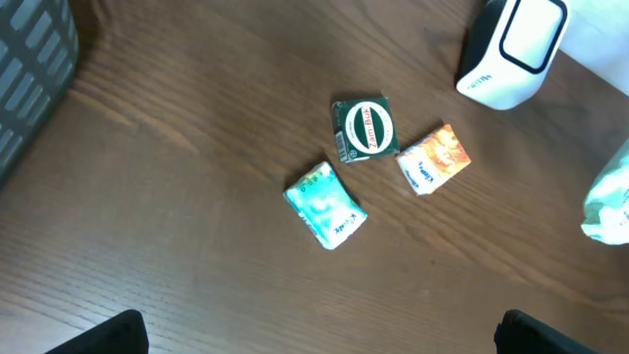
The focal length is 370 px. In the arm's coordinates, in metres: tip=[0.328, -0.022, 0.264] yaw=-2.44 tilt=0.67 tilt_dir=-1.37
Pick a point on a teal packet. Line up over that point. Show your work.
Teal packet: at (331, 214)
Going straight down, the gripper lands at: (213, 268)
Offset right in the image ≈ 0.108 m
Offset up in the image ≈ 0.054 m
Image right, in the arm's axes = (cos(yaw), sin(yaw)) = (cos(-2.44), sin(-2.44)) = (-0.764, -0.645)
Image up, in the arm's axes = (-sin(yaw), cos(yaw)) = (0.645, -0.764)
Move = offset right · image right + offset up · image up = 0.108 · (-0.764, -0.645) + 0.054 · (0.645, -0.764) = (-0.048, -0.111) m
Target = tip + move = (0.328, -0.022) + (-0.048, -0.111) = (0.280, -0.133) m
Distance to move = √((-0.048)² + (-0.111)²) = 0.121 m
Lined up before moving (within 0.02 m)? 0.121 ≥ 0.02, so no
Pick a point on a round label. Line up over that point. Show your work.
Round label: at (368, 123)
Going straight down, the gripper lands at: (213, 268)
Offset right in the image ≈ 0.151 m
Offset up in the image ≈ 0.154 m
Image right, in the arm's axes = (cos(yaw), sin(yaw)) = (cos(-2.44), sin(-2.44)) = (-0.764, -0.645)
Image up, in the arm's axes = (-sin(yaw), cos(yaw)) = (0.645, -0.764)
Move = offset right · image right + offset up · image up = 0.151 · (-0.764, -0.645) + 0.154 · (0.645, -0.764) = (-0.016, -0.215) m
Target = tip + move = (0.328, -0.022) + (-0.016, -0.215) = (0.312, -0.237) m
Distance to move = √((-0.016)² + (-0.215)²) = 0.216 m
Lined up before moving (within 0.02 m)? 0.216 ≥ 0.02, so no
